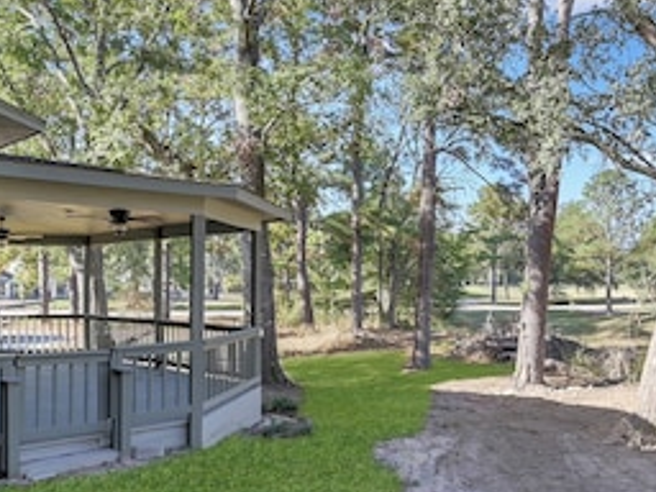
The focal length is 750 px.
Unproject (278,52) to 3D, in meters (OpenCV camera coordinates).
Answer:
(-1.02, -4.43, 17.82)

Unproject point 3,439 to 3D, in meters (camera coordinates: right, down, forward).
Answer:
(-2.90, 1.79, 7.25)

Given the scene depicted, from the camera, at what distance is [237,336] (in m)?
10.1

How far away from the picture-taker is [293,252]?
29.7 meters

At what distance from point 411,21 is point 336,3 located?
3.55 metres

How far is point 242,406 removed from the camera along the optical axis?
1008cm

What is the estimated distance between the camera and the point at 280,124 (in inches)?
554

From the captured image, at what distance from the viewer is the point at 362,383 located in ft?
49.8

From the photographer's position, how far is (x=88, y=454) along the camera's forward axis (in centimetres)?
791

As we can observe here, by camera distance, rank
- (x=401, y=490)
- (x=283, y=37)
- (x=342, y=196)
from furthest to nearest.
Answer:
(x=342, y=196)
(x=283, y=37)
(x=401, y=490)

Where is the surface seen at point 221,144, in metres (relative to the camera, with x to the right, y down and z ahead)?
(-2.04, -2.03, 15.81)

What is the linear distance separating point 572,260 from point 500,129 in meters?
36.6

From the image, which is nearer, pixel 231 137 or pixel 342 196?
pixel 231 137

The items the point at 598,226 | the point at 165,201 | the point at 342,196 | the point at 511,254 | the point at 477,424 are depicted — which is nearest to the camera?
the point at 165,201

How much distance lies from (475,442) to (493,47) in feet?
17.2

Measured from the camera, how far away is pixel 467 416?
11241 mm

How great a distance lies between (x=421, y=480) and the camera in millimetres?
7480

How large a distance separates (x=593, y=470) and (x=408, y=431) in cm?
278

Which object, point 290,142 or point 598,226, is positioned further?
point 598,226

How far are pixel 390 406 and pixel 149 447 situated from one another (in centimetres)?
477

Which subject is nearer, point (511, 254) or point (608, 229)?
point (608, 229)

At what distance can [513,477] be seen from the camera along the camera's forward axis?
301 inches

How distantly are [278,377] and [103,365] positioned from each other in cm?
670
